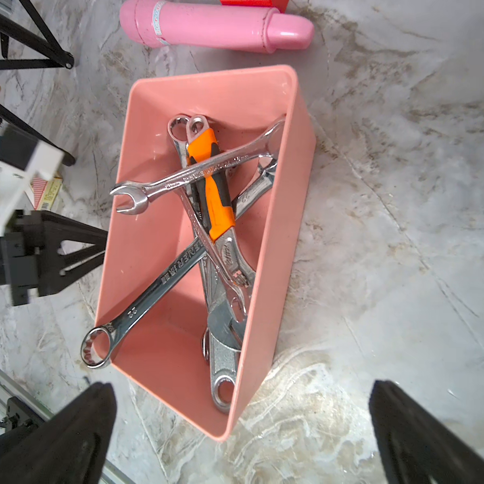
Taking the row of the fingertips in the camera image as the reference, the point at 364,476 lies below it.
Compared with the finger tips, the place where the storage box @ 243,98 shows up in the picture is higher.
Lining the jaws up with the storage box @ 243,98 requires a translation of 0 centimeters to the left and 9 centimeters up.
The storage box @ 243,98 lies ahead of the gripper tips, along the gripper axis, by 17 centimeters.
